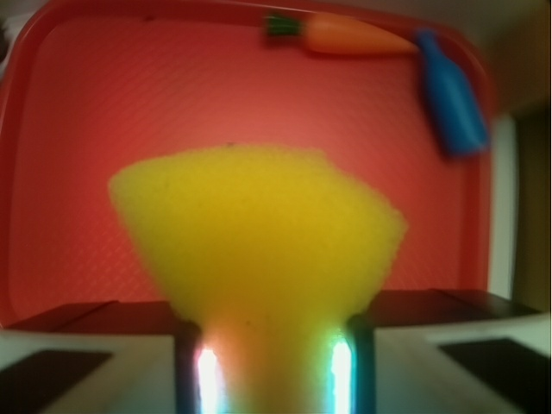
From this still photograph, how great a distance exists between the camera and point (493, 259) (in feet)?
0.800

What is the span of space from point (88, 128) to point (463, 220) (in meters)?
0.334

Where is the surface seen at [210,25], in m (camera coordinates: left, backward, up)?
(0.046, -0.240, 0.162)

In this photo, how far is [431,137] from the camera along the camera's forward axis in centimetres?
24.7

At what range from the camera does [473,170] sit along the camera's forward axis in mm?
238

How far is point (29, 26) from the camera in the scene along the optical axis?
0.221 m

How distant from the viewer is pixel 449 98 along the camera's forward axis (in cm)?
22.3

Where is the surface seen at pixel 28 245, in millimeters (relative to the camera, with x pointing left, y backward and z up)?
(196, -225, -29)

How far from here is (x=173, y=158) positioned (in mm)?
234

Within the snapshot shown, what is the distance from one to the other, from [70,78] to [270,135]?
181 millimetres

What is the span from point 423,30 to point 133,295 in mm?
336

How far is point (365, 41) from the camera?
0.232 m

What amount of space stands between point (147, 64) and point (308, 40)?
0.138m

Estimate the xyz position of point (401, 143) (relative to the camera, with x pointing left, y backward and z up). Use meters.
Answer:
(-0.122, -0.245, 0.059)

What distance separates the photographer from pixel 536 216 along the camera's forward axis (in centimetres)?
22.7

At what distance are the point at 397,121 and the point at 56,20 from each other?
0.317 metres

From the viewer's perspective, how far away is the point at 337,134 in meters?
0.243
